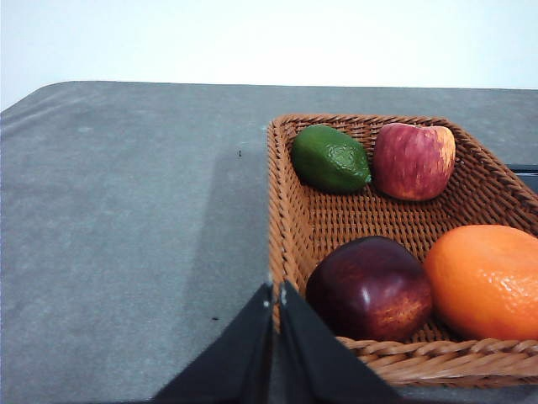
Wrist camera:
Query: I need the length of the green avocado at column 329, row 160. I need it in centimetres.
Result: ~8.0 cm.
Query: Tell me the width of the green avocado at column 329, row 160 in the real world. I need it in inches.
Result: ~2.2 in.
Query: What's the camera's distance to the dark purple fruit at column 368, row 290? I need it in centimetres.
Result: ~19.4 cm.
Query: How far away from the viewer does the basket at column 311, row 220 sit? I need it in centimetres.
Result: ~33.4 cm.
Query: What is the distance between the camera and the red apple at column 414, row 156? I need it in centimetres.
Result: ~32.4 cm.
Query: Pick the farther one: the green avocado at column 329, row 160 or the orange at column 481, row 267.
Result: The green avocado.
